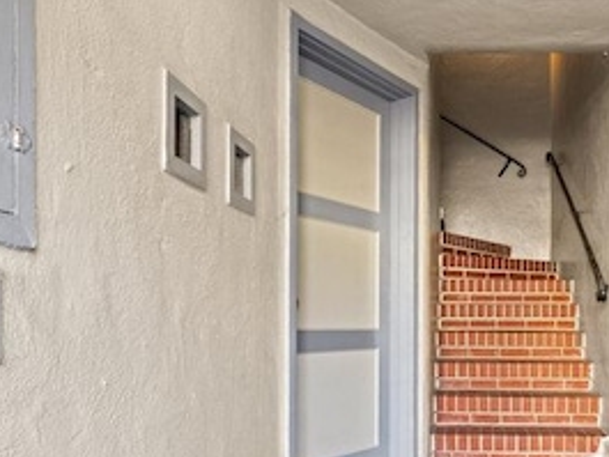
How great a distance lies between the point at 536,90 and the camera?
5.99 metres

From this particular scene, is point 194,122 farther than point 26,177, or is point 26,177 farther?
point 194,122

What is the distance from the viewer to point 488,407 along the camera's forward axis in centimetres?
365

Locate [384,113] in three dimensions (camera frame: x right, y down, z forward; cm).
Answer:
(44, -58, 336)

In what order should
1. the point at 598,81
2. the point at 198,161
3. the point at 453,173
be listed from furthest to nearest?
the point at 453,173 > the point at 598,81 > the point at 198,161

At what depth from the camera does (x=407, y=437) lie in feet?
10.2

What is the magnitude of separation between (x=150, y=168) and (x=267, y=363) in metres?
0.99

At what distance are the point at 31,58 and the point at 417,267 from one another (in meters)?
2.36

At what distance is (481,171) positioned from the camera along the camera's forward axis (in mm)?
6193

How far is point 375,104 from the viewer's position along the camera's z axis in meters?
3.31

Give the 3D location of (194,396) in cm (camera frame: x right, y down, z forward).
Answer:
(-27, 43, 168)

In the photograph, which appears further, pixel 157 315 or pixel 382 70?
pixel 382 70

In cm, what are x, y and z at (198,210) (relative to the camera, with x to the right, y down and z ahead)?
(-25, -4, 180)

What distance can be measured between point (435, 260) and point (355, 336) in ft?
4.26

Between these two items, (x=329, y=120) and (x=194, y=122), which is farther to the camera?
(x=329, y=120)

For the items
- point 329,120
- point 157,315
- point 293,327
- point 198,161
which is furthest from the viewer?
point 329,120

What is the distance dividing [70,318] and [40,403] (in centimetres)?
16

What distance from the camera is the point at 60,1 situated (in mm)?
1250

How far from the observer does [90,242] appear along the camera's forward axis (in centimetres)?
128

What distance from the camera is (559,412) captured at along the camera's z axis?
350cm

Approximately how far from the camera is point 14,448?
3.40 feet

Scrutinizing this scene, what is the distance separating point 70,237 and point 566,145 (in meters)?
4.63

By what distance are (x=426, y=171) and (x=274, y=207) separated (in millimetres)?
1209
